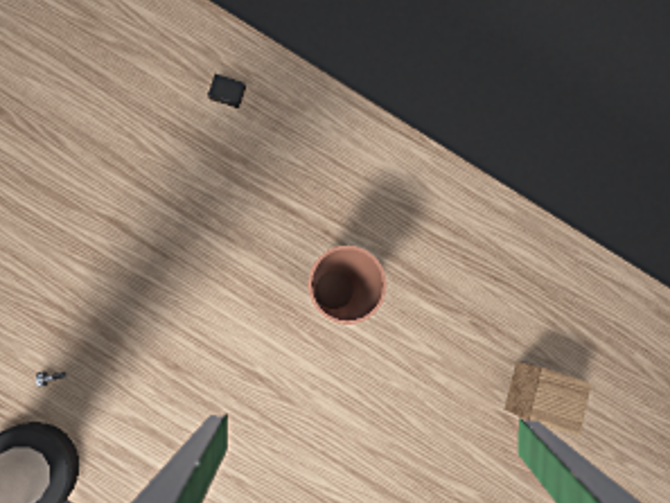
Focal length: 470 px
Depth to the cup at (346, 287), please. Tell me briefly.
About 50 cm.
Depth to the block at (549, 398), please. Tell me briefly.
About 46 cm.
Depth to the spot at (499, 488), please. Tell me briefly.
About 49 cm.
Depth to the spot at (330, 136), please. Tell me briefly.
About 52 cm.
Depth to the spot at (422, 456), please. Tell me briefly.
About 49 cm.
